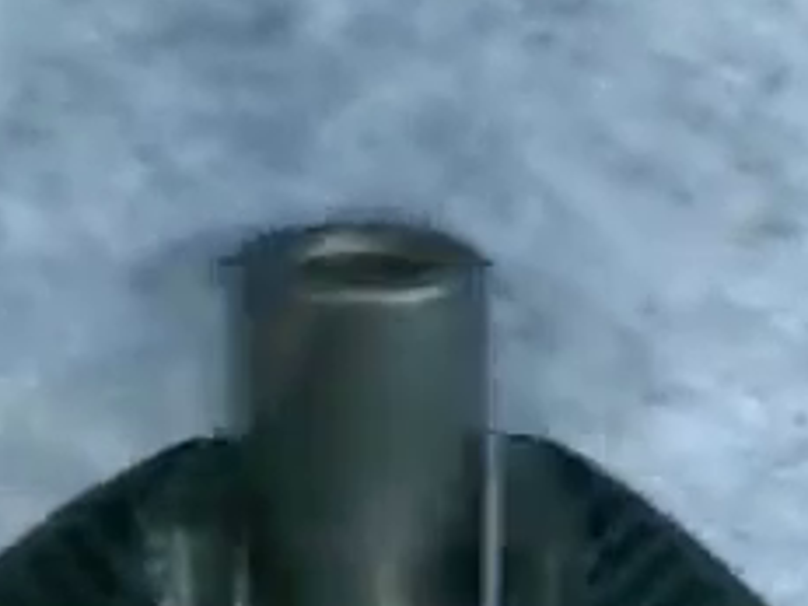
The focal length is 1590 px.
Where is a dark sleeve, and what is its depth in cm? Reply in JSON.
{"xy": [358, 390], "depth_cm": 10.4}
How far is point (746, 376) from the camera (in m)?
0.122
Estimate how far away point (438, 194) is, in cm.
11.4
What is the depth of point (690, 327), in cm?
12.0
